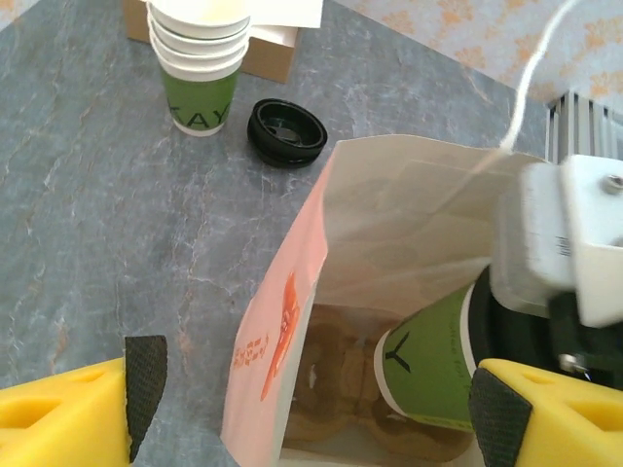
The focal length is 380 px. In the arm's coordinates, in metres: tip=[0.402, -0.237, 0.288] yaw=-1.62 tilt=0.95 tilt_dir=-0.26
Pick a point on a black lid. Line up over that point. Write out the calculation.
Black lid: pixel (275, 121)
Where the gripper would land: (274, 392)
Error right in the image ≈ 0.026 m
Error up in the image ≈ 0.310 m
Image right, in the arm's axes = (cos(yaw), sin(yaw)) = (cos(-1.62), sin(-1.62)) = (-0.049, -0.999)
Image up, in the arm's axes = (-sin(yaw), cos(yaw)) = (0.999, -0.049)
Move = error right × image right + error up × image up = 0.026 × (-0.049, -0.999) + 0.310 × (0.999, -0.049) = (0.308, -0.041) m
Target = tip + move = (0.402, -0.237) + (0.308, -0.041) = (0.710, -0.278) m
Length of the move = √(0.308² + (-0.041)²) = 0.311 m
Lined up before moving (within 0.02 m)? 0.311 ≥ 0.02, so no
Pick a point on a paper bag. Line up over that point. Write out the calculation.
Paper bag: pixel (366, 253)
Where the gripper would land: (274, 392)
Error right in the image ≈ 0.071 m
Error up in the image ≈ 0.092 m
Image right, in the arm's axes = (cos(yaw), sin(yaw)) = (cos(-1.62), sin(-1.62)) = (-0.049, -0.999)
Image up, in the arm's axes = (-sin(yaw), cos(yaw)) = (0.999, -0.049)
Move = error right × image right + error up × image up = 0.071 × (-0.049, -0.999) + 0.092 × (0.999, -0.049) = (0.088, -0.075) m
Target = tip + move = (0.402, -0.237) + (0.088, -0.075) = (0.490, -0.312) m
Length of the move = √(0.088² + (-0.075)²) = 0.116 m
Lined up before moving (within 0.02 m)? 0.116 ≥ 0.02, so no
